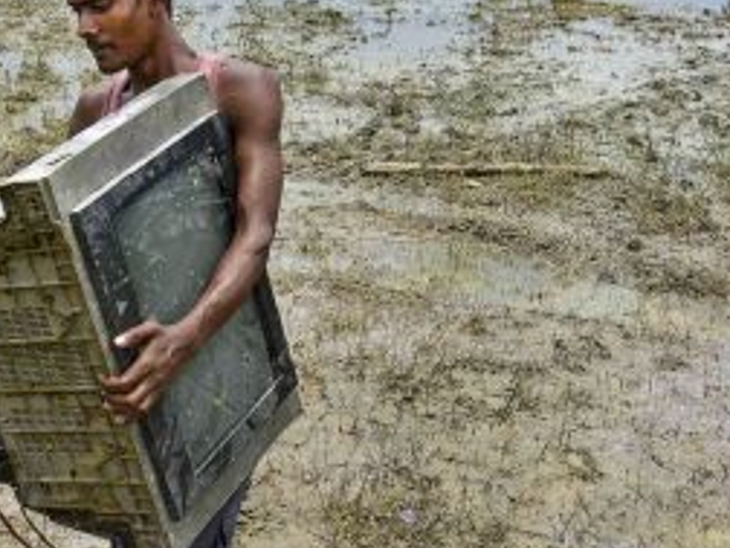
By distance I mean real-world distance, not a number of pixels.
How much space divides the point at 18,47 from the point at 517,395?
26.1 ft

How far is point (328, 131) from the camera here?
29.2ft

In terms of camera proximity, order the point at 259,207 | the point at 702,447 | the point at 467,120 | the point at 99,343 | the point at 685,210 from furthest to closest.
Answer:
the point at 467,120
the point at 685,210
the point at 702,447
the point at 259,207
the point at 99,343

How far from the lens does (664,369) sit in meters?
5.32

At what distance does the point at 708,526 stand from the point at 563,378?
1.16 metres

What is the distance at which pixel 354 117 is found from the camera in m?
9.26

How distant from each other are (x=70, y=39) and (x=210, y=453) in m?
10.3

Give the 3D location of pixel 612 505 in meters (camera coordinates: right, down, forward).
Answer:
(0.85, 0.81, 4.22)

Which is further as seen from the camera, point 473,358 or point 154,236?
point 473,358

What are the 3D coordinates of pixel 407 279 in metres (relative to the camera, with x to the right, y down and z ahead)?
(0.21, 0.03, 6.29)

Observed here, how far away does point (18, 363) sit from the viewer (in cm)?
197

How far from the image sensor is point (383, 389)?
16.4 feet

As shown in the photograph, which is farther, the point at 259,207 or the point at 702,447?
the point at 702,447

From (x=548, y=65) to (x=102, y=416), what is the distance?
31.6 ft

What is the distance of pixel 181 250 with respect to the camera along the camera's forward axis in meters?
2.05

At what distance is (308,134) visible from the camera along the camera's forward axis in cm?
879

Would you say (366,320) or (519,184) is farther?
(519,184)

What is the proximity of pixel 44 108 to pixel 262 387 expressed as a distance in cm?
731

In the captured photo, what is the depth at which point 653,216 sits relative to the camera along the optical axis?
7.27m

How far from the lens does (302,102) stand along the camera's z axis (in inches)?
378

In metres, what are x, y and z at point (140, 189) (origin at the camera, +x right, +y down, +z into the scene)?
(-0.38, -0.14, 1.90)

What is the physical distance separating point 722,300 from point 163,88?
468 centimetres

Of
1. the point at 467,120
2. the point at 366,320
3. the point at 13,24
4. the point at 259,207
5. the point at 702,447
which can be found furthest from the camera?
the point at 13,24
